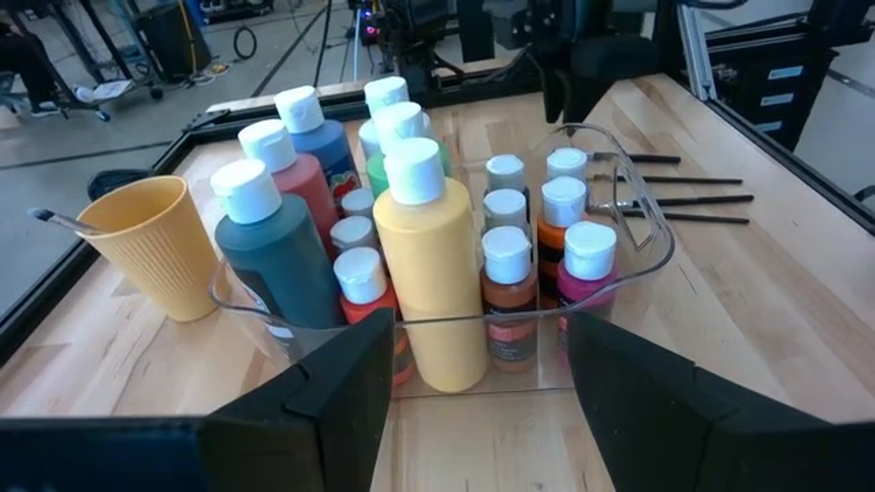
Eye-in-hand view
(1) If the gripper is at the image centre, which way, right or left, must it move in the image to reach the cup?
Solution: Left.
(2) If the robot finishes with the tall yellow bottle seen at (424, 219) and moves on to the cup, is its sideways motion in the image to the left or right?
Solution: Left.
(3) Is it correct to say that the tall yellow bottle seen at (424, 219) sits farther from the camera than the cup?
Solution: No.
